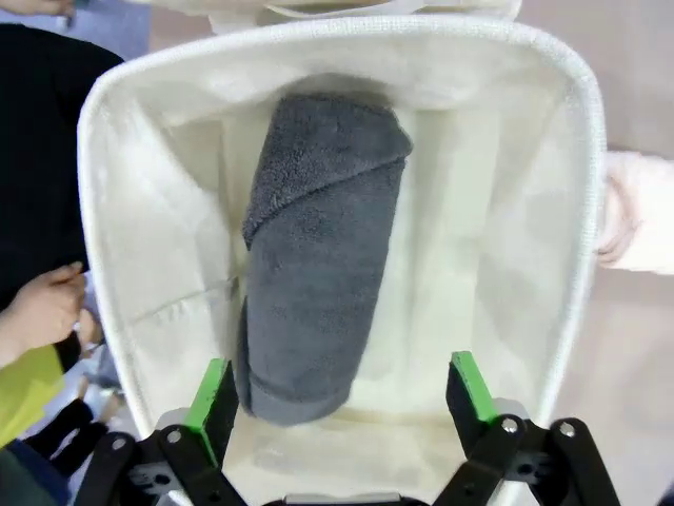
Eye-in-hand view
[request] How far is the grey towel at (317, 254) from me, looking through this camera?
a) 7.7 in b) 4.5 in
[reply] a
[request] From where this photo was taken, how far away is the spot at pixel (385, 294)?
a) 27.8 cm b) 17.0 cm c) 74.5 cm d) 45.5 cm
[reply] a
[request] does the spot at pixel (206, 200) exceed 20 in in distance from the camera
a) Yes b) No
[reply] b
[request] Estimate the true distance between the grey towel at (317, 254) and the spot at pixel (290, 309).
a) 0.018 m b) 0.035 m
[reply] b
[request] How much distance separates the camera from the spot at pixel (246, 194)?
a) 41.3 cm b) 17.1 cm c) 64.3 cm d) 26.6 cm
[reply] d
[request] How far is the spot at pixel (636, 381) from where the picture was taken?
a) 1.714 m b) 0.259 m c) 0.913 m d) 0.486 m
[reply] b
